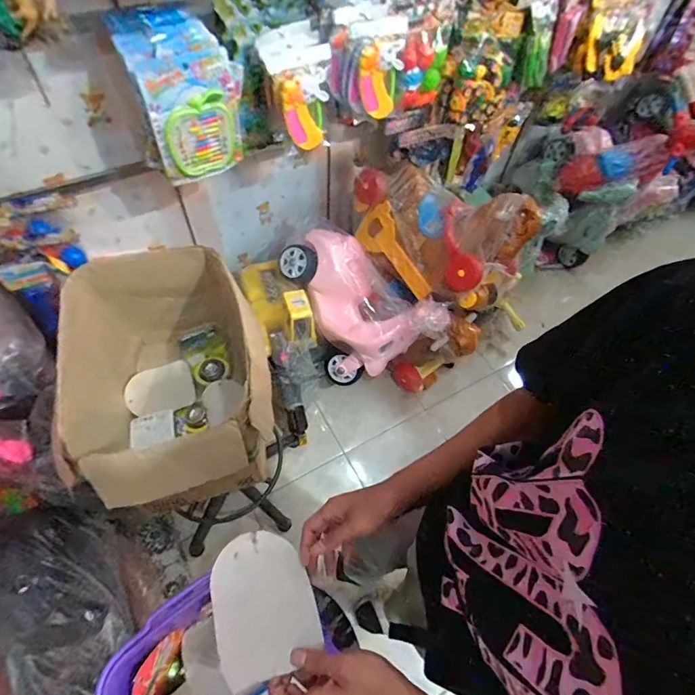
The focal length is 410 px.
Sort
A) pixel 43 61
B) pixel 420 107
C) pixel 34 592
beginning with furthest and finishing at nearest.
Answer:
pixel 420 107 > pixel 43 61 > pixel 34 592

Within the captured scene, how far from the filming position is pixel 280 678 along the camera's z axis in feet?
1.490

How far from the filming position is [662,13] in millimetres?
1458

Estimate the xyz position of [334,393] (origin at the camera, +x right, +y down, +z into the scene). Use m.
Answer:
(-0.055, 0.202, 1.816)

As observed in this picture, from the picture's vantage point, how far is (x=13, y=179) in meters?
1.164

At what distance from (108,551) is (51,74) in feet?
4.157

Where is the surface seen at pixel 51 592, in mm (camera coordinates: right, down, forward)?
(-665, 550, 925)

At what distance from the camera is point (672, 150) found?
180.6 cm

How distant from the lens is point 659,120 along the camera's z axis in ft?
6.771

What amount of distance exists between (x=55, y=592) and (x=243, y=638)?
726 mm

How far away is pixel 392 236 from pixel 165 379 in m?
0.993

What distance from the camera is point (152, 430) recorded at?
100.7 centimetres

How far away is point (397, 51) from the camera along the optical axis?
1.153 m

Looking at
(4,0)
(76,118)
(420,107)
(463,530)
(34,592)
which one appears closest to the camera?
(463,530)

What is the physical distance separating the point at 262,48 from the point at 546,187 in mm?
1660

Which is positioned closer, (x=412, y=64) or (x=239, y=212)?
(x=412, y=64)

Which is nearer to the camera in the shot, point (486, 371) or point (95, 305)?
point (95, 305)

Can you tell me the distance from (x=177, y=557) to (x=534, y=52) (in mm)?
2084

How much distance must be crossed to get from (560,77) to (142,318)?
1803 millimetres

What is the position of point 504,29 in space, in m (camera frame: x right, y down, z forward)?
(0.505, -1.024, 1.326)

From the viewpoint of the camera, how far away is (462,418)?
72.76 inches

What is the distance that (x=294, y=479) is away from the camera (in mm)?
1605

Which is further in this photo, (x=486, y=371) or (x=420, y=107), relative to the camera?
(x=486, y=371)
